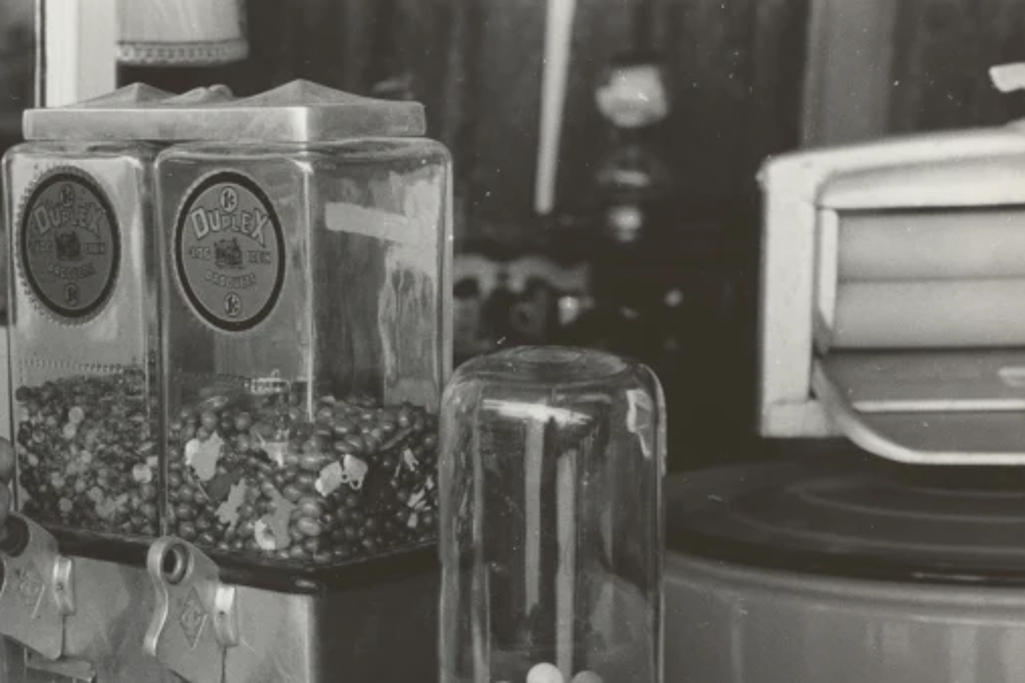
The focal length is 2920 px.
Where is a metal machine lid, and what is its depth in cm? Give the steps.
Position in the image: (229, 118)
Edge pixels: (23, 118), (423, 114)
Apparent size = sqrt((423 - 23)**2 + (118 - 114)**2) = 400 px
True size ~ 18.7 cm
Distance from the camera = focal length * true size / apparent size = 2920 * 18.7 / 400 = 136.5 cm
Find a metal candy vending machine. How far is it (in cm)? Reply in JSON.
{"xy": [253, 536], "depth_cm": 134.6}
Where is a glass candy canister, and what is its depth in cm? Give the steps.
Position in the image: (304, 330)
Edge pixels: (296, 572), (316, 87)
Apparent size = sqrt((316 - 296)**2 + (572 - 87)**2) = 485 px
True size ~ 22.5 cm
Distance from the camera = focal length * true size / apparent size = 2920 * 22.5 / 485 = 135.5 cm
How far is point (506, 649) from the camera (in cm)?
133.9
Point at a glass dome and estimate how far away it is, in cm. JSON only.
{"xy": [550, 595], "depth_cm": 133.9}
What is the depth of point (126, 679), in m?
1.407
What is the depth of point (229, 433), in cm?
135.0
